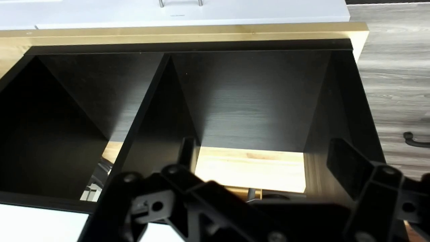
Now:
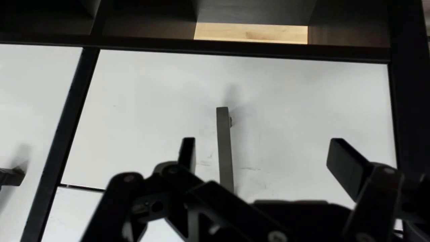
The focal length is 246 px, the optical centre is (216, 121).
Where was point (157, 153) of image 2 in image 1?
out of view
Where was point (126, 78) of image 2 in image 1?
out of view
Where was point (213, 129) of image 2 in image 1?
out of view
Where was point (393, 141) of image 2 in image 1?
out of view
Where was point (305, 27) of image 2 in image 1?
[301, 153]
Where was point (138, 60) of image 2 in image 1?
hidden
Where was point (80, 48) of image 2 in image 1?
[88, 214]
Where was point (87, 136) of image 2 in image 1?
out of view
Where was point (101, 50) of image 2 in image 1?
hidden
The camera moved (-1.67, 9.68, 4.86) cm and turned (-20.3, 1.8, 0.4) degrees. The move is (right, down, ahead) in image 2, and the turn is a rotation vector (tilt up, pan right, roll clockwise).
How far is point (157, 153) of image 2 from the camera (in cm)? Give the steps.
Same point in image 1: out of view, so can't triangulate
Depth ≈ 25.7 cm
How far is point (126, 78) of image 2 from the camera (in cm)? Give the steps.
Same point in image 1: out of view, so can't triangulate
Depth ≈ 28.9 cm
